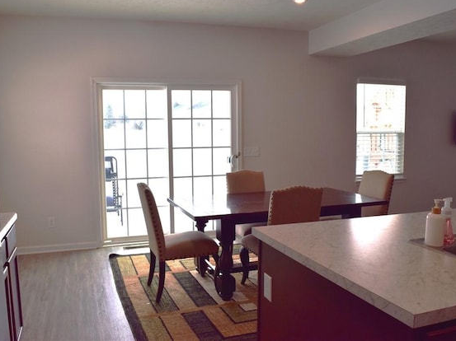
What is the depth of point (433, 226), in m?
1.479
